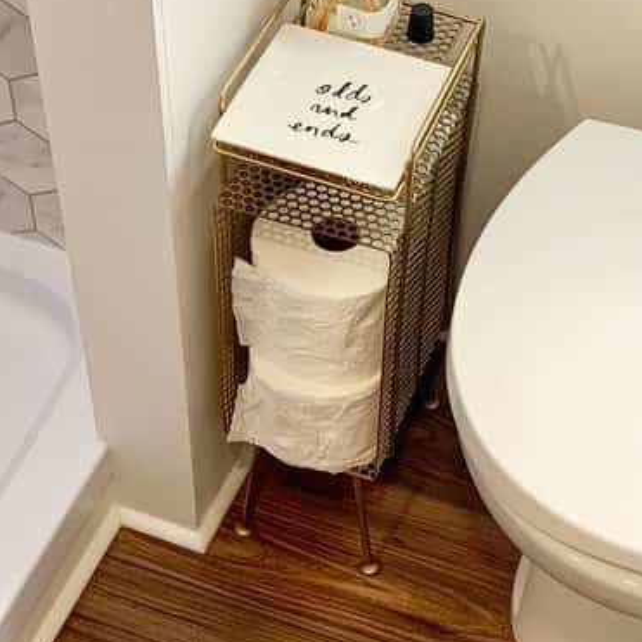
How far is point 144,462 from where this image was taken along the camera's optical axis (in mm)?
1552

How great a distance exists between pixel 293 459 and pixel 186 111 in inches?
15.3

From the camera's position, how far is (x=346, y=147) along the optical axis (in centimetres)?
126

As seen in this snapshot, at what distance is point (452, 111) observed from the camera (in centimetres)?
141

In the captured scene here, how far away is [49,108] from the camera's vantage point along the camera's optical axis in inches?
48.9

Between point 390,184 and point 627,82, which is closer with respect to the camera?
point 390,184

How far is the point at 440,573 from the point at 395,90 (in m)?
0.56

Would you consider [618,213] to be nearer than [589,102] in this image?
Yes

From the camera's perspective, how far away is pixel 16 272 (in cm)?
176

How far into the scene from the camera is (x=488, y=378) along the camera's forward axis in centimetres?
117

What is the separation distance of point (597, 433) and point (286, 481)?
0.61 m

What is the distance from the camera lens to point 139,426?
1.51 meters

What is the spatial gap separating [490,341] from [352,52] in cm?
31

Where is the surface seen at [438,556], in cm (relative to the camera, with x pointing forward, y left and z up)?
(162, -13, -25)

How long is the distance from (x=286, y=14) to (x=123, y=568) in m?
0.60

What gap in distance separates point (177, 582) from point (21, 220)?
18.4 inches

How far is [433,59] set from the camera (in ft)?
4.56

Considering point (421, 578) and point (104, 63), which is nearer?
point (104, 63)

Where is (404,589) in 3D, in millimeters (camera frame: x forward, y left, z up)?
(1589, -88, -285)

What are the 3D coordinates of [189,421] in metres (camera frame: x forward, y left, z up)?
(1.48, 0.13, -0.10)

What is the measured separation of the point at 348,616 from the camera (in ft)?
5.13
